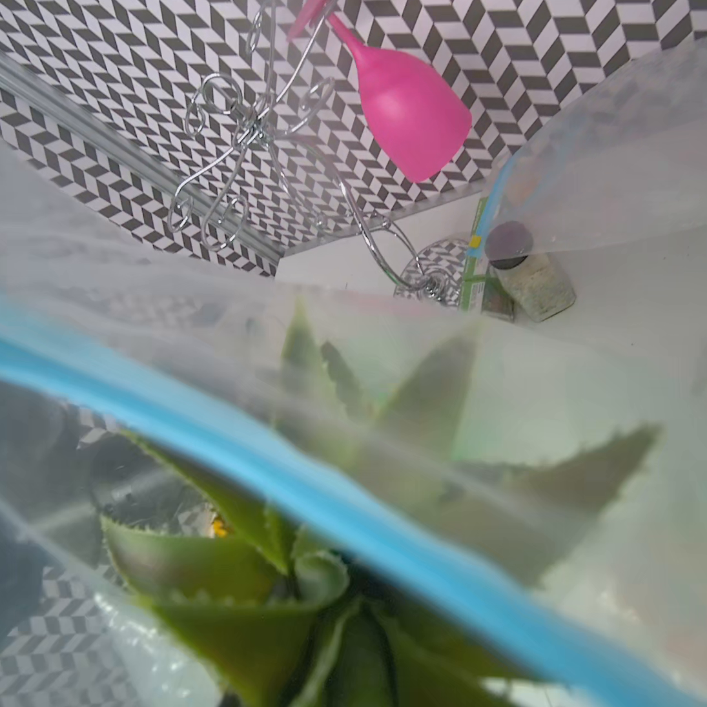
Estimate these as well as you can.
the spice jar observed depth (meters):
0.441
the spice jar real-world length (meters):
0.112
